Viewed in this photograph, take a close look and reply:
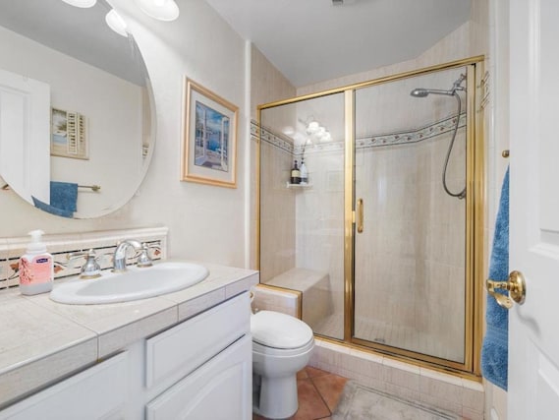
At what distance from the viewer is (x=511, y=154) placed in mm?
586

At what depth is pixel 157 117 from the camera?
1250 mm

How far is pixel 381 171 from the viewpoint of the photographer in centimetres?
200

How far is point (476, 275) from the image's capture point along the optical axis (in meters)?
1.41

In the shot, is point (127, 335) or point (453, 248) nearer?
point (127, 335)

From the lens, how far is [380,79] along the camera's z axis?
1743 mm

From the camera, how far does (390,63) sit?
222cm

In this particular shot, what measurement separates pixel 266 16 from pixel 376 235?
1.75m

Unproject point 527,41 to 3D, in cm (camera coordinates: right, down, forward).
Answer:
(50, -34, 50)

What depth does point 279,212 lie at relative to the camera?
2272 millimetres

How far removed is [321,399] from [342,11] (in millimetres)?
2370

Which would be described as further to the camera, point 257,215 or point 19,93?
point 257,215

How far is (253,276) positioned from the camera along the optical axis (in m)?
0.97

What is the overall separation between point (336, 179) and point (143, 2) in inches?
61.6

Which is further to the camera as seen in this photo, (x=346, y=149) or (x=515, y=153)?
(x=346, y=149)

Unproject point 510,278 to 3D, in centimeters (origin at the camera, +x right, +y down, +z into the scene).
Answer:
(50, 15, 54)

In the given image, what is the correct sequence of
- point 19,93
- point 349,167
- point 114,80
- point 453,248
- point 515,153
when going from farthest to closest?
point 349,167, point 453,248, point 114,80, point 19,93, point 515,153

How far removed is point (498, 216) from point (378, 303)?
150 cm

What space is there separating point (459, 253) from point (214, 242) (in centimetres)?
153

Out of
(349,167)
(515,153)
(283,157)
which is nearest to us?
(515,153)

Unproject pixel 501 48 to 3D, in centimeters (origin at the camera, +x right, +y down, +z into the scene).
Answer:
(100, -72, 112)

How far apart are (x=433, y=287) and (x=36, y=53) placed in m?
2.40

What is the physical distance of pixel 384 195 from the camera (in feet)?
6.55
